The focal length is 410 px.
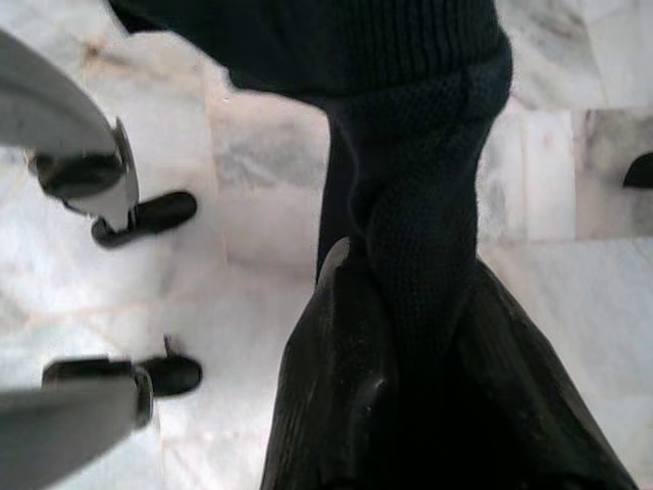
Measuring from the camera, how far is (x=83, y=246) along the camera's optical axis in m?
0.707

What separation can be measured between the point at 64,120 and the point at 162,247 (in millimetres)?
414

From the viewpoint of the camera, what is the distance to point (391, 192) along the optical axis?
0.062 metres

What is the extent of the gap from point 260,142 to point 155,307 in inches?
13.97

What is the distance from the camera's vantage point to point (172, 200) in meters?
0.725

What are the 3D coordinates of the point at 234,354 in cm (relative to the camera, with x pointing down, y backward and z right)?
(19.7, -70.6, -16.1)

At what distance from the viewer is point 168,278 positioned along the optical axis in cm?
71.5

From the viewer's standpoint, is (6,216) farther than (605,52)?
No

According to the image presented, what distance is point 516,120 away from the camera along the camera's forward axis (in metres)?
0.891

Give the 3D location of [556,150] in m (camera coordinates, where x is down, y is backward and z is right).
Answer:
(-0.194, -0.894, 0.496)

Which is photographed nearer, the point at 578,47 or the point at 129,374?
the point at 129,374

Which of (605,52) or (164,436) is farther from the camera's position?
(605,52)

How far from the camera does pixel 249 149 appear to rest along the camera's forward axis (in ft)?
2.563

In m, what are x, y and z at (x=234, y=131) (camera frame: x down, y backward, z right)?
(-0.206, -0.783, -0.179)

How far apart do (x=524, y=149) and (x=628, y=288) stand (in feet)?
1.205

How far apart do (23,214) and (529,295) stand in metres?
0.963

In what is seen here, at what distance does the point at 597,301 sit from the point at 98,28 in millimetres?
1141

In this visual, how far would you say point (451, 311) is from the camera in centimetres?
5.8

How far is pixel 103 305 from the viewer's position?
700mm

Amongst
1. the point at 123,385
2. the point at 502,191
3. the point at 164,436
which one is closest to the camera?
the point at 123,385

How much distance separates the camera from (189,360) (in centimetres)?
69.5

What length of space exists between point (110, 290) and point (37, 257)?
13.3 centimetres

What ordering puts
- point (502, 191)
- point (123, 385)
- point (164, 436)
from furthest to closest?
1. point (502, 191)
2. point (164, 436)
3. point (123, 385)
